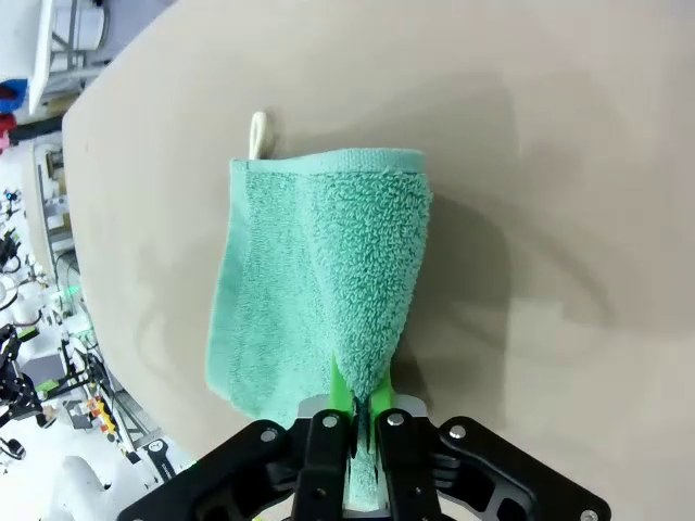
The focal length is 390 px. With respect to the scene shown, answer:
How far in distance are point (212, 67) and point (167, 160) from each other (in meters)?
0.114

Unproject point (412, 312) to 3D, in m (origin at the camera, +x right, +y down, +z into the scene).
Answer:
(0.034, 0.023, 0.209)

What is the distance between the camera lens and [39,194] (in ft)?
4.162

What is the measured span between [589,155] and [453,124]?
62 mm

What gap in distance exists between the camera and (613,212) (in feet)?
0.433

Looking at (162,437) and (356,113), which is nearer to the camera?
(356,113)

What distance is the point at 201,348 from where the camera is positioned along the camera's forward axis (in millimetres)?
391

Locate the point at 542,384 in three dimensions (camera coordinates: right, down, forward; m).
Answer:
(0.094, 0.056, 0.170)

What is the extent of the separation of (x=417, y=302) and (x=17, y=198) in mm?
4480

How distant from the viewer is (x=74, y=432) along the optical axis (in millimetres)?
2506

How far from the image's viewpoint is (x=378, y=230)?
0.129m

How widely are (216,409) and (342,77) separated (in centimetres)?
37.1

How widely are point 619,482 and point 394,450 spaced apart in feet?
0.507

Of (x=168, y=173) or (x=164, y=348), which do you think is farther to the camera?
(x=164, y=348)

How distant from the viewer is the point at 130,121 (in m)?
0.386

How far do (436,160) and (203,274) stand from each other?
0.247 m

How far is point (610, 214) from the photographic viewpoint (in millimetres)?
133

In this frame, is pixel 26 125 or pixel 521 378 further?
pixel 26 125

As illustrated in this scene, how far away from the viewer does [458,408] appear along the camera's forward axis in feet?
0.672

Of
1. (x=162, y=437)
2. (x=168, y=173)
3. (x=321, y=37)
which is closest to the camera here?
(x=321, y=37)

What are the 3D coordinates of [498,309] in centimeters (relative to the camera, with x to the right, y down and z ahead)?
(7.1, 2.0, 17.6)

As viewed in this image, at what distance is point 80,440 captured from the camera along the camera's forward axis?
98.43 inches

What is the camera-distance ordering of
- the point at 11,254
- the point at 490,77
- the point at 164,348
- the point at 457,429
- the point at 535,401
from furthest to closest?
the point at 11,254
the point at 164,348
the point at 535,401
the point at 490,77
the point at 457,429
